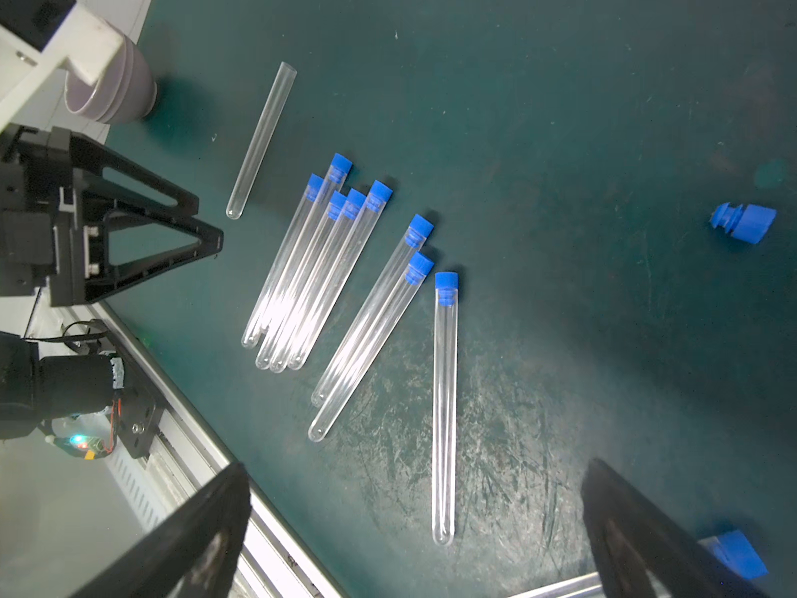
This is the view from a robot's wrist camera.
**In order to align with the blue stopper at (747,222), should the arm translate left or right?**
Right

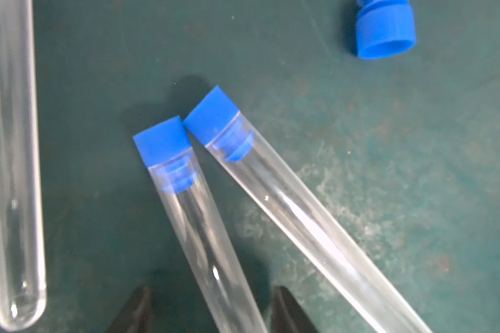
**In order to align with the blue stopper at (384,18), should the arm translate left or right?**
Right

